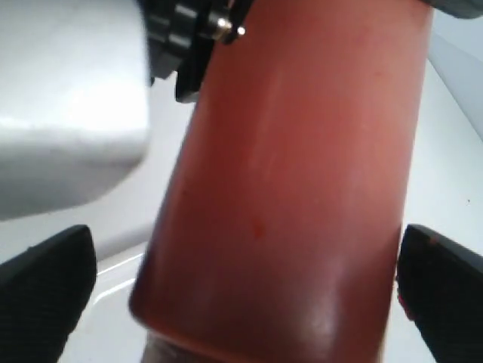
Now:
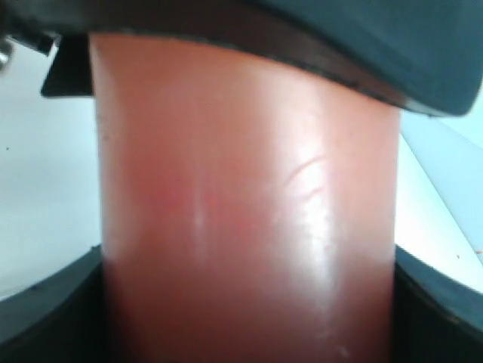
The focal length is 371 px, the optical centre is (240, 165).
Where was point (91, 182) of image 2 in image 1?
[169, 153]
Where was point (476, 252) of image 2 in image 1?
out of view
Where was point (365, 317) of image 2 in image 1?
on the gripper
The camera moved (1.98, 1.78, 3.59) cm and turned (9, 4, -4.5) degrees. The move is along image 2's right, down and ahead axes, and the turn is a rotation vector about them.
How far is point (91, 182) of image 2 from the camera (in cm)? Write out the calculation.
Same point in image 1: (169, 153)
Lens distortion: small
Without the rotation = (169, 153) rotated by (-9, -4, 4.5) degrees = (140, 205)
Shift in x = 140 - 91 = 49 px
Pixels from centre = 140 - 240 = -100 px
Depth = (focal length * move right - pixels from centre * move ahead) / shift = (371 * 1.98 - (-100) * 3.59) / 49 = (734.58 - (-359)) / 49 = 1093.58 / 49 = 22.3 cm
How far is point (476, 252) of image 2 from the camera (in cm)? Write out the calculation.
Same point in image 1: out of view, so can't triangulate
Depth: about 40.1 cm
